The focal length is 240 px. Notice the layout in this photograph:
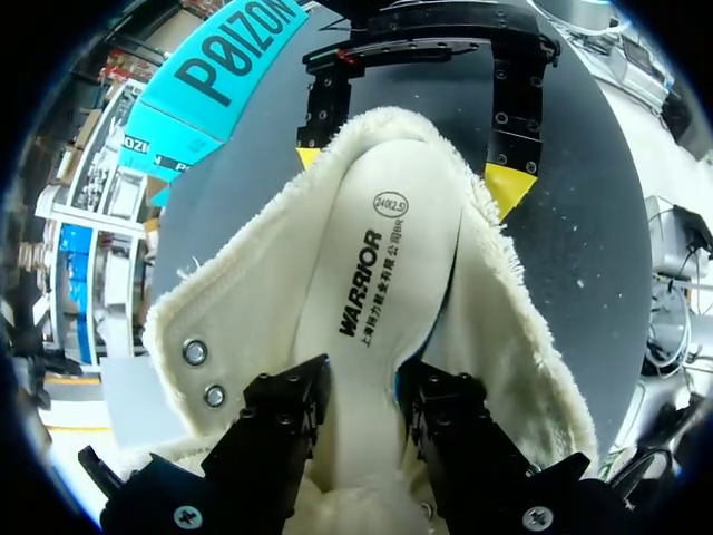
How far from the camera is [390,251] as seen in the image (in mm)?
99

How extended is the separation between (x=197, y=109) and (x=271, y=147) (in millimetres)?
143

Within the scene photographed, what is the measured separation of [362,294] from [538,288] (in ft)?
0.28

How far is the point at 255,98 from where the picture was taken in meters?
0.23

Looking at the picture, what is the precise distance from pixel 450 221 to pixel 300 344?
88 mm

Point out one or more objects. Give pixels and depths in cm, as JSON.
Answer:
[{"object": "insole", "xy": [384, 255], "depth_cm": 10.0}]

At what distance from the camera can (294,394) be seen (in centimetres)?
7.4

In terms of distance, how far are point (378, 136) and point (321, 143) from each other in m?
0.03

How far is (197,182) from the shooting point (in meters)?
0.27

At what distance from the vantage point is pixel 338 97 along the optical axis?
3.94 inches

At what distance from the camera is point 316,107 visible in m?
0.10

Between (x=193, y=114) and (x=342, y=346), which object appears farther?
(x=193, y=114)

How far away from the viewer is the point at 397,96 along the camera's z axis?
13.7cm

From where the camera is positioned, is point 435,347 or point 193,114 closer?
point 435,347

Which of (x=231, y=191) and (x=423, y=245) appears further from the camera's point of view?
(x=231, y=191)

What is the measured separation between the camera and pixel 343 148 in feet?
0.30

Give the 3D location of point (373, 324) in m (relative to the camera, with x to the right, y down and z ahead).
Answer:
(0.005, 0.023, 0.102)

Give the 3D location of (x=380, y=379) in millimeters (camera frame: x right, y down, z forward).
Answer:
(9, 49, 102)
